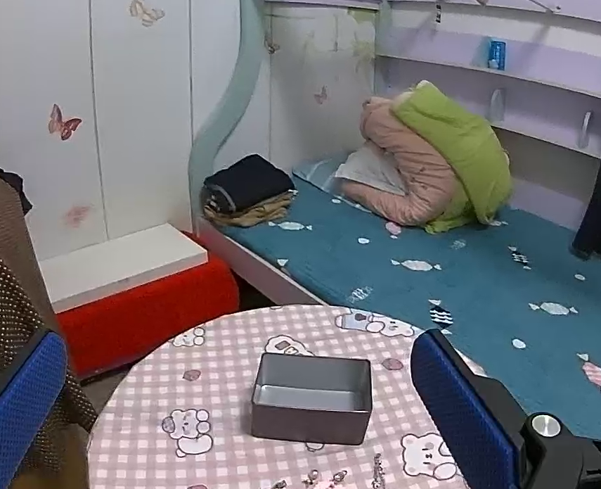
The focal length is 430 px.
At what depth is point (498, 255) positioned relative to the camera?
4.885 ft

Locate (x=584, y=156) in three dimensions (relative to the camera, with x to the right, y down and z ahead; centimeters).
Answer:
(125.0, -34.4, 155.3)

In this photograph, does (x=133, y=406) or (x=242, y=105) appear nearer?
(x=133, y=406)

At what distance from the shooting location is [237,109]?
170.7 centimetres

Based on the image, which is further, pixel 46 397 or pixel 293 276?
pixel 293 276

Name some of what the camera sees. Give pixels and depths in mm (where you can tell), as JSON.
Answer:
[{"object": "blue mattress", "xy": [520, 280], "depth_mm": 1340}, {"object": "empty grey rectangular box", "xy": [311, 397]}]

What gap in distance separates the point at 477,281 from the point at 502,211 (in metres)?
0.68

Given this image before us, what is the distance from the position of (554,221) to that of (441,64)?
2.981 feet

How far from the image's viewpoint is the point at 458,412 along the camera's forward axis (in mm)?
91

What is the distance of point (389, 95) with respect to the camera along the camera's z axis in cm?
221.3

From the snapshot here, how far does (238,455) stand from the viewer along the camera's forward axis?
47.5 cm

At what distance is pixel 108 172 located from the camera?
4.777 ft

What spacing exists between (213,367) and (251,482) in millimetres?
205

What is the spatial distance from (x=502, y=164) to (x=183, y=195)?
4.339 feet

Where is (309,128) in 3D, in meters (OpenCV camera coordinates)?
(0.051, -0.553, 2.025)

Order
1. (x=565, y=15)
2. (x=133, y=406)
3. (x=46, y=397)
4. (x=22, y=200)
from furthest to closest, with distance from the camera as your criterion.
(x=565, y=15), (x=22, y=200), (x=133, y=406), (x=46, y=397)

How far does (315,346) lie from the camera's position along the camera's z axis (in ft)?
2.17

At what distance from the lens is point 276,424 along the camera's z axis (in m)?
0.49
